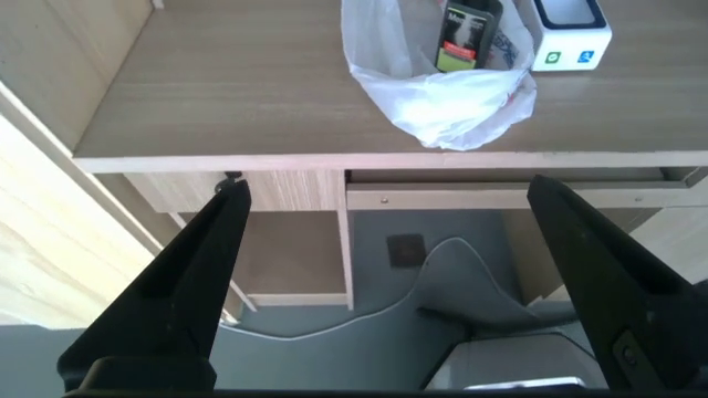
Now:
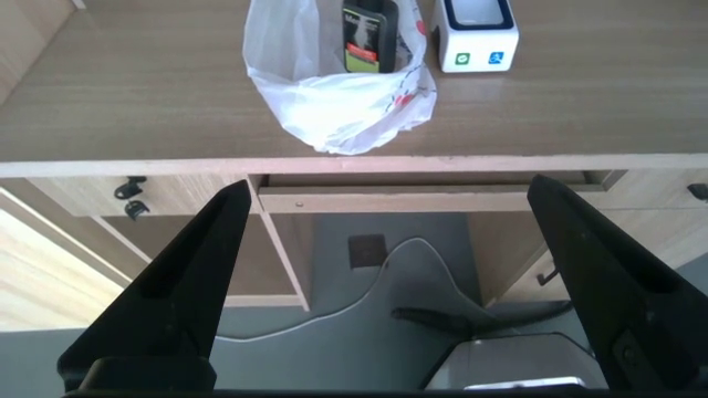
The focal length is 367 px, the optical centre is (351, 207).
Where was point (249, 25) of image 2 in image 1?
[344, 24]
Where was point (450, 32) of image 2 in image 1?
[544, 31]
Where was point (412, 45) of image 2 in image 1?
[520, 44]
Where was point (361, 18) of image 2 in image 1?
[466, 16]
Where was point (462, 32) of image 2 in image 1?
[556, 31]
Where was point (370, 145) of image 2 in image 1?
[481, 141]
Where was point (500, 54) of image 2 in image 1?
[590, 53]
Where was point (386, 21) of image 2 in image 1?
[493, 20]
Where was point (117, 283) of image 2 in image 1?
hidden
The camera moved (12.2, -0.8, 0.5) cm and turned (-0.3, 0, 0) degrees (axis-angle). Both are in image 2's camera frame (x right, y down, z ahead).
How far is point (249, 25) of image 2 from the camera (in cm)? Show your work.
Match in image 1: (344, 24)
Lens distortion: small
Without the rotation = (344, 24) rotated by (0.3, 0, 0) degrees = (344, 22)
Shift in x = 344 - 249 = 95 px
Pixels from centre = 344 - 351 = -7 px
Depth = (focal length * move right - pixels from centre * move ahead) / shift = (367 * 12.2 - (-7) * 0.5) / 95 = (4477.4 - (-3.5)) / 95 = 4480.9 / 95 = 47.2 cm
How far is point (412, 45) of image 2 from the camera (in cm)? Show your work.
Match in image 1: (520, 44)
Lens distortion: small
Without the rotation = (520, 44) rotated by (0.3, 0, 0) degrees = (520, 42)
Shift in x = 520 - 412 = 108 px
Pixels from centre = 520 - 351 = 169 px
Depth = (focal length * move right - pixels from centre * move ahead) / shift = (367 * 12.2 - 169 * 0.5) / 108 = (4477.4 - 84.5) / 108 = 4392.9 / 108 = 40.7 cm
